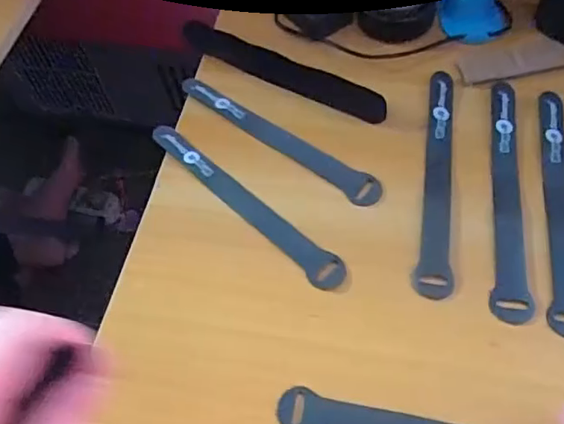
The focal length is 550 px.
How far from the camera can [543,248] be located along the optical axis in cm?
37.8

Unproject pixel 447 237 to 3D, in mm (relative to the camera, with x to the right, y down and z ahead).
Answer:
(119, 18, 390)

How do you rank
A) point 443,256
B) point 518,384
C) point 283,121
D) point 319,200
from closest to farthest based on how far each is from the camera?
point 518,384, point 443,256, point 319,200, point 283,121

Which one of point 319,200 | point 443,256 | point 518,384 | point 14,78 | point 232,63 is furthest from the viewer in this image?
point 14,78

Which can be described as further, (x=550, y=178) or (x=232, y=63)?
(x=232, y=63)

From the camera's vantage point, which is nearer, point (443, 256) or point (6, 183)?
point (443, 256)

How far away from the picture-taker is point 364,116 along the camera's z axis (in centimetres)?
46.5

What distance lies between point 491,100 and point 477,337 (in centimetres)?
21.7

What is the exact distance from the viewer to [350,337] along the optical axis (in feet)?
1.15

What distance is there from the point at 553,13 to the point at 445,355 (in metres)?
0.37

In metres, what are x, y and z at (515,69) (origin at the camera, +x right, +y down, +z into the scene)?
(0.206, -0.126, 0.484)

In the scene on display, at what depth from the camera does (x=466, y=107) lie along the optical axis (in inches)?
18.22

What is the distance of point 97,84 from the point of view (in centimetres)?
98.7

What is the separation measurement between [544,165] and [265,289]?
0.24 metres

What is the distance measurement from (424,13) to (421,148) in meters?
0.17

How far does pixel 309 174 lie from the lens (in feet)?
1.42

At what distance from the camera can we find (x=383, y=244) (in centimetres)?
39.4

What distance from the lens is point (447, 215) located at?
0.40 metres

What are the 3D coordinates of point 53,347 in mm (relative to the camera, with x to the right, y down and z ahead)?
(-78, 46, 187)

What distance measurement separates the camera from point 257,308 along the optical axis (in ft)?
1.18

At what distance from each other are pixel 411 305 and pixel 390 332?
2.5 centimetres

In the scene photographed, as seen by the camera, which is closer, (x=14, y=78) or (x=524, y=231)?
(x=524, y=231)

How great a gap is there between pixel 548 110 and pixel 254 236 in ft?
0.88
